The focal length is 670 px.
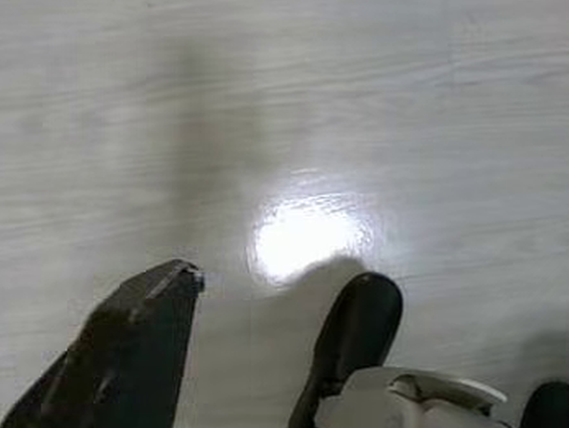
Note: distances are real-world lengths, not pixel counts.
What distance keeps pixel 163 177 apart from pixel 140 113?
0.065 m

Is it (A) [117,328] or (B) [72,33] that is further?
(B) [72,33]

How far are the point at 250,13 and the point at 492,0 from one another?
24.4 centimetres

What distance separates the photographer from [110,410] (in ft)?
0.253

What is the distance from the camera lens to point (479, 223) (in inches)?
26.32

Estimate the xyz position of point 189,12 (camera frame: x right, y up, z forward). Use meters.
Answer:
(-0.090, 0.196, 0.660)

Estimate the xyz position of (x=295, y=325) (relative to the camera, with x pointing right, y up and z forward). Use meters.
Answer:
(0.013, -0.111, 0.671)

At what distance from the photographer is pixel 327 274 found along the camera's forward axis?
0.669 metres

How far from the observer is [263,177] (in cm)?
66.5

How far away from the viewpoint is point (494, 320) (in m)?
0.673

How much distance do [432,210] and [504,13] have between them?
0.213 m

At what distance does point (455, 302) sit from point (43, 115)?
44.2cm

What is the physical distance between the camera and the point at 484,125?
66.5 centimetres

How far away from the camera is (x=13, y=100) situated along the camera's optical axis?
2.170 feet

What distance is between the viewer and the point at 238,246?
0.668m

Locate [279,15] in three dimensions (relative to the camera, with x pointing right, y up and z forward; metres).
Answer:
(-0.003, 0.196, 0.661)

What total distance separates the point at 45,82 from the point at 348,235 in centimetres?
32.4

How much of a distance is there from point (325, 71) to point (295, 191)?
0.122 meters

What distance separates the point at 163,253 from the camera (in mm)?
668

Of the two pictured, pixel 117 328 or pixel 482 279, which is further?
pixel 482 279

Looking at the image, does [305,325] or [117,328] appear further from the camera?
[305,325]
